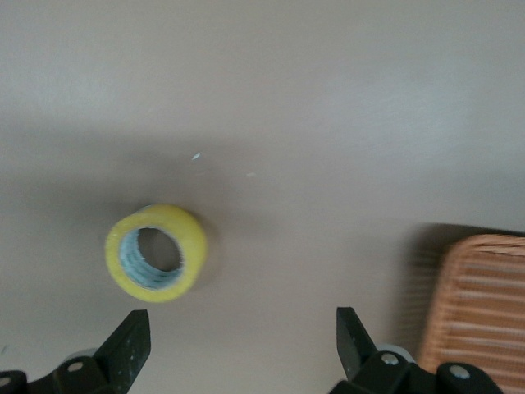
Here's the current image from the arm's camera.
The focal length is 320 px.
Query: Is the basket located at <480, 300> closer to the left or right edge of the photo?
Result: right
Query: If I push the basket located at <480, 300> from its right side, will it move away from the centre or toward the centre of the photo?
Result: toward the centre
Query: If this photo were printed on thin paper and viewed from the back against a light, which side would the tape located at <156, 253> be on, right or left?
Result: right
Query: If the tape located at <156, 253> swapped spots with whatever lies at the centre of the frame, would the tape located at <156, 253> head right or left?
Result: right
